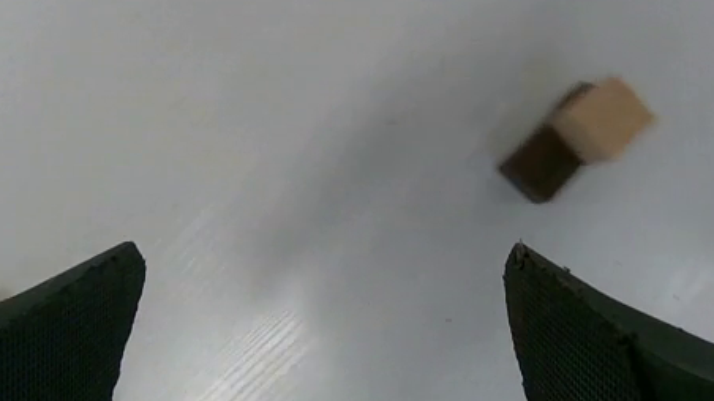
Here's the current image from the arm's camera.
Do you know how wide the small light tan wooden cube @ column 599, row 123 is? Roughly is fine.
=> 4cm
